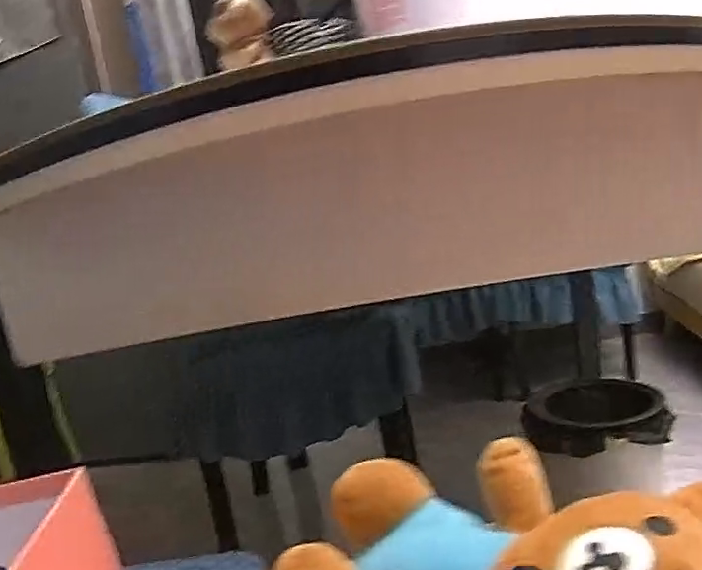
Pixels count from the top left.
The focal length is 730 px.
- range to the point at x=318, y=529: 61 in
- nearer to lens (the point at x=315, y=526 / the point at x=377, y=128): the point at x=377, y=128
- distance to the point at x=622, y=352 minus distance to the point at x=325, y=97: 56 in
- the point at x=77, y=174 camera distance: 21 in
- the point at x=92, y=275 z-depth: 24 in
